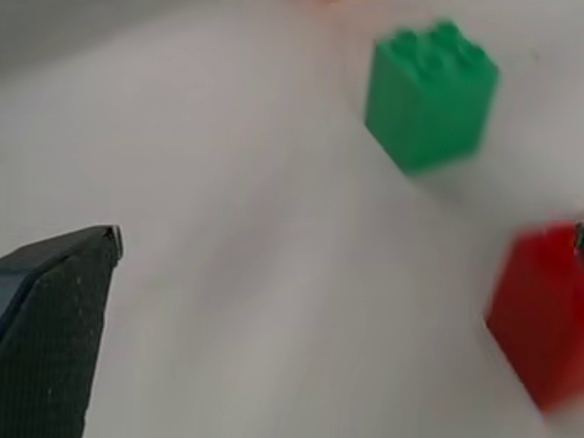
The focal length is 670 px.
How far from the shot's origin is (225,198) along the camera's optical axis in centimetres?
23.0

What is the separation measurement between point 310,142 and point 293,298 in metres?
0.072

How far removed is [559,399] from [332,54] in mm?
174

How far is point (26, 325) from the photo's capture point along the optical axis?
0.237 ft

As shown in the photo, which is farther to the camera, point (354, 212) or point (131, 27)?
point (131, 27)

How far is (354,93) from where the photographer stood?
0.273 m

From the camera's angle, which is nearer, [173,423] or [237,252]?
[173,423]

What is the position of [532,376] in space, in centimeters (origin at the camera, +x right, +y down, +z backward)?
(6.4, 4.2, -17.7)

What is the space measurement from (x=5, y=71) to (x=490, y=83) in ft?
0.634

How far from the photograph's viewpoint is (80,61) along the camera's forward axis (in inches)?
11.14

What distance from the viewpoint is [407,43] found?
22.3 cm

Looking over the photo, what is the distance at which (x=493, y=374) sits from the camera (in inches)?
7.31

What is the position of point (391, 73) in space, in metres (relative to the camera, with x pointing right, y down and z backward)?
(0.034, -0.050, -0.227)

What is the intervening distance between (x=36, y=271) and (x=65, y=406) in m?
0.017

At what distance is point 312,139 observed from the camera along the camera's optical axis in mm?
253

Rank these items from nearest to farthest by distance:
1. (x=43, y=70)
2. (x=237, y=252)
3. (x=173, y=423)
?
1. (x=173, y=423)
2. (x=237, y=252)
3. (x=43, y=70)

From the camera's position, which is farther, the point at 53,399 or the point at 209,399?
the point at 209,399

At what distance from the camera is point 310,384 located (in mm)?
183

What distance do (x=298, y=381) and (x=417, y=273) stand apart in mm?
53

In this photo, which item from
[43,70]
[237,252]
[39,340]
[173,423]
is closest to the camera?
[39,340]

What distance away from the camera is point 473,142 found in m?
0.242

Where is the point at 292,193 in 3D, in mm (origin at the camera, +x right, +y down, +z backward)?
(0, -9, -233)

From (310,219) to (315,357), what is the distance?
0.053m
